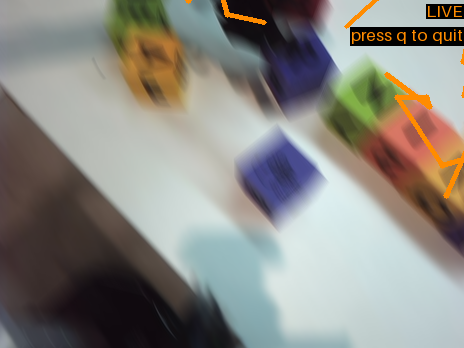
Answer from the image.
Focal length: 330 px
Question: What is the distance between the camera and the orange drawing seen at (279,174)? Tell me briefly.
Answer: Roughly 28.1 cm.

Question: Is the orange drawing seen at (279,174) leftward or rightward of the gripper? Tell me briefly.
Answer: From what I can see, right.

